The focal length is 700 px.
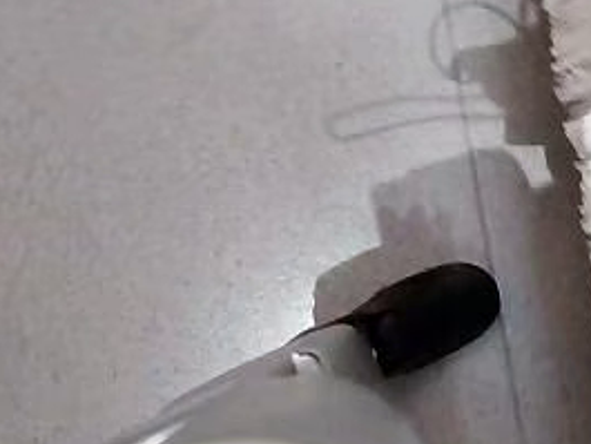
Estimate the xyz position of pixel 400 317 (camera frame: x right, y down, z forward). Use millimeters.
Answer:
(80, 72, 532)

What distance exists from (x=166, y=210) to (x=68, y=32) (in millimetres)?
190

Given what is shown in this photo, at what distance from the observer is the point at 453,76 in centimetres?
58.5

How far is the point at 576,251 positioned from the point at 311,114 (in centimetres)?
25.2

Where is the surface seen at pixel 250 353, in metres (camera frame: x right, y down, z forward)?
(-0.035, 0.107, 0.600)

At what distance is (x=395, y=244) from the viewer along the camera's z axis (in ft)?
1.924

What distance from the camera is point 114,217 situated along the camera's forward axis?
62.5 cm

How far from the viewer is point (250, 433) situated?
0.251 metres

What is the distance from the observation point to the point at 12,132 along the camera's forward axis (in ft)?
2.121

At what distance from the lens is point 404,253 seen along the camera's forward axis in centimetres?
58.5

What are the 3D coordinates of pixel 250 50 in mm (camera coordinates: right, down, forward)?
(-40, -153, 614)

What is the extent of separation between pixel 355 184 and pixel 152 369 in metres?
0.227

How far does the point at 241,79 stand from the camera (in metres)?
0.614

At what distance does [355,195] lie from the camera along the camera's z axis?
59.4 cm

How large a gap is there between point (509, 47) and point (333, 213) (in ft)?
0.689

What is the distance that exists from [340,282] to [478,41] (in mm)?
240

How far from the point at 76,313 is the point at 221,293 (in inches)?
4.90

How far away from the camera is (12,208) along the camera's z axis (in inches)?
25.26
